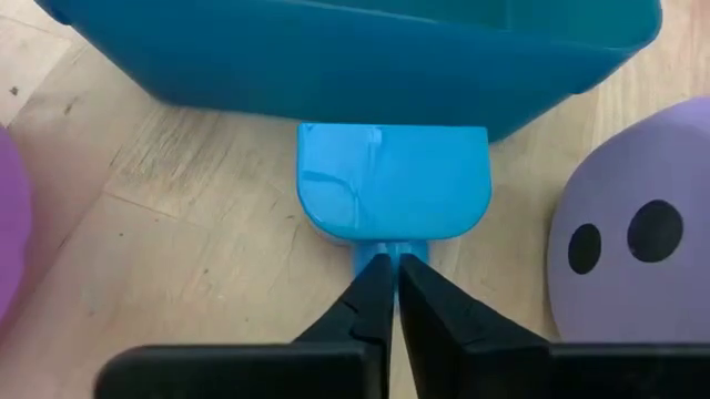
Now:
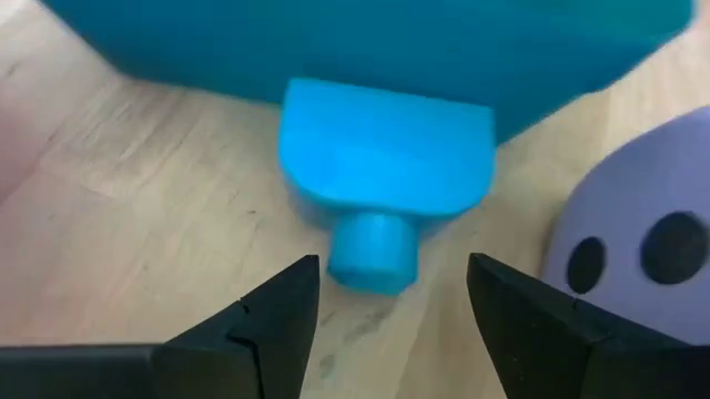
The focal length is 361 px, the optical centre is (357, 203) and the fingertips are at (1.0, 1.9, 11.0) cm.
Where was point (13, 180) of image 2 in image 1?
[85, 204]
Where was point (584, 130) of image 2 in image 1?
[578, 117]
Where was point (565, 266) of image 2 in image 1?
[567, 250]
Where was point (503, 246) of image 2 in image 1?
[511, 231]
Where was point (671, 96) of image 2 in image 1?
[653, 81]
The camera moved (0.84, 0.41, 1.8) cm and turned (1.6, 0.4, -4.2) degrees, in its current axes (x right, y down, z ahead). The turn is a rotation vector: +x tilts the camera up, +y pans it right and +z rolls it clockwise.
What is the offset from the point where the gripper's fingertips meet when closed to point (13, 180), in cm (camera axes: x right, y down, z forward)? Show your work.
Same point in image 1: (85, 204)
Lens distortion: small
Without the rotation = (85, 204) rotated by (-1.6, -0.4, 4.2) degrees = (81, 194)
Shift in x = 81 - 13 = 68 px
Pixels from centre = 81 - 357 = -276 px
Depth = (focal length * move right - pixels from centre * move ahead) / shift = (361 * 0.84 - (-276) * 1.8) / 68 = (303.24 - (-496.8)) / 68 = 800.04 / 68 = 11.8 cm
Right of the camera: about -11.4 cm
Down from the camera: about -0.8 cm
Offset = (right, down, depth) - fingertips = (-11.4, -0.8, 11.8) - (1.0, 1.9, 11.0) = (-12.4, -2.7, 0.8) cm
Would closing now pinch that exact spot? no
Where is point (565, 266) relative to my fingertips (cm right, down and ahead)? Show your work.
Same point in image 1: (567, 250)
Lens distortion: small
Without the rotation = (567, 250) rotated by (-1.6, -0.4, 4.2) degrees = (560, 275)
Shift in y = 275 - 266 = 9 px, too small to triangulate
Depth: about 11.1 cm
Right of the camera = (x - centre x) * depth / focal length = (565 - 357) * 11.1 / 361 = 6.4 cm
Down from the camera = (y - centre y) * depth / focal length = (266 - 203) * 11.1 / 361 = 1.9 cm
Offset = (right, down, depth) - fingertips = (6.4, 1.9, 11.1) - (1.0, 1.9, 11.0) = (5.4, 0.0, 0.1) cm
Would closing now pinch that exact spot? no
